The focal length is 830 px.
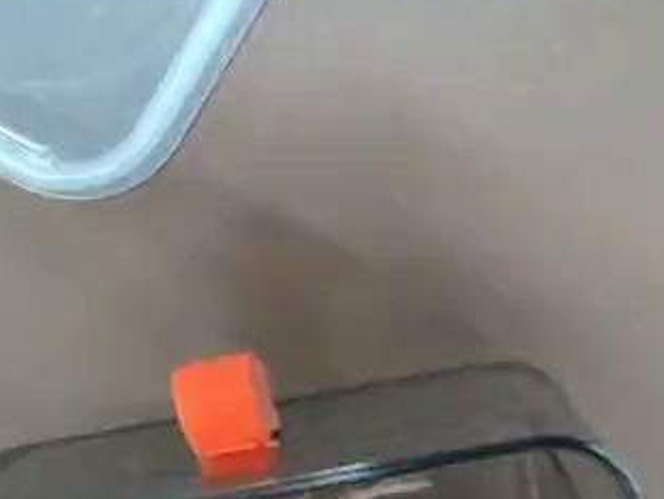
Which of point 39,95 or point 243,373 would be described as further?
point 39,95

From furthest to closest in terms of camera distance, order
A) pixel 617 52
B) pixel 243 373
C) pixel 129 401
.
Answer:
pixel 129 401, pixel 617 52, pixel 243 373

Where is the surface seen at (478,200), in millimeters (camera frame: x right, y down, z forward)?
(37, -12, 212)

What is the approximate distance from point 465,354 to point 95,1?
127 mm

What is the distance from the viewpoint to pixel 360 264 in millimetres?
217

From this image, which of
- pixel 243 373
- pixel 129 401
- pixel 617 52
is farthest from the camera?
pixel 129 401

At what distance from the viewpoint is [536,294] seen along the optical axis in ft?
0.715

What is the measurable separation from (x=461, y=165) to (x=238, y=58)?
60 mm

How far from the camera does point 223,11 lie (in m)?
0.201

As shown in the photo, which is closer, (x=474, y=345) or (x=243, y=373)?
(x=243, y=373)

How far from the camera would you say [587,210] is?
212mm

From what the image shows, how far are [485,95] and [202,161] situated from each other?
7.1 centimetres

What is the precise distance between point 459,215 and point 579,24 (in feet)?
0.172

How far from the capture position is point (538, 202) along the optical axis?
212 mm

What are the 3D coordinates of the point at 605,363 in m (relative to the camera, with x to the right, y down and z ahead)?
(0.074, 0.031, 0.222)

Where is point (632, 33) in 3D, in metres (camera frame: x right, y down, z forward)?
(0.071, -0.050, 0.201)

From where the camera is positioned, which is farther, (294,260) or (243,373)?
(294,260)

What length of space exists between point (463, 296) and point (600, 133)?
0.053m

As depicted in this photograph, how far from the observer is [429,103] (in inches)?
8.13

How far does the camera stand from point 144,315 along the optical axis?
222 millimetres

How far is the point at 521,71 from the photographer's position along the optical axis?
20.4cm

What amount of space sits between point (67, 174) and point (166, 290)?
0.038m

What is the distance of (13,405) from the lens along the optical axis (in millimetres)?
229
